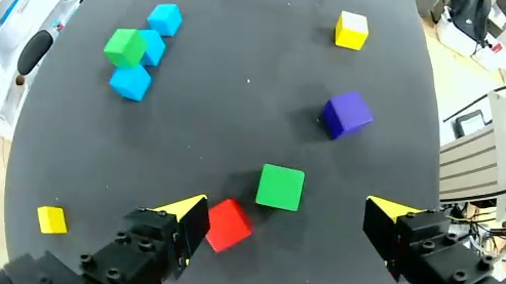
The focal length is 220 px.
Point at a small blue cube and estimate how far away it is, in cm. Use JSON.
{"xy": [165, 18], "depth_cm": 20.1}
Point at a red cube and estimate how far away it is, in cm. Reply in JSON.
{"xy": [231, 228], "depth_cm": 13.5}
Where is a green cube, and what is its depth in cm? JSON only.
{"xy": [281, 183], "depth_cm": 14.9}
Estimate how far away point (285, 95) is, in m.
0.208
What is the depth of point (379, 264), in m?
0.154
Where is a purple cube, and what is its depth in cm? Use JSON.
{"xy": [345, 115], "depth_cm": 17.1}
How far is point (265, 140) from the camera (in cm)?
19.0
